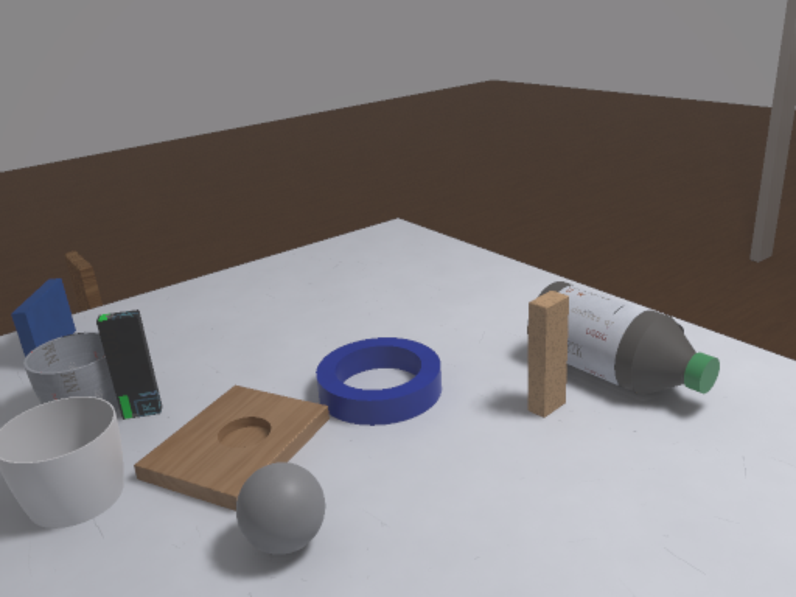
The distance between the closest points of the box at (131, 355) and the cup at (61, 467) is 5.9 centimeters.
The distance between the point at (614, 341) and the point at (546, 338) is 7.0 centimeters.
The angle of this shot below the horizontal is 24°.
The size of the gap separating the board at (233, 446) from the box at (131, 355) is 4.7 centimeters.
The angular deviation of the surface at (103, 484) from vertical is 9°.
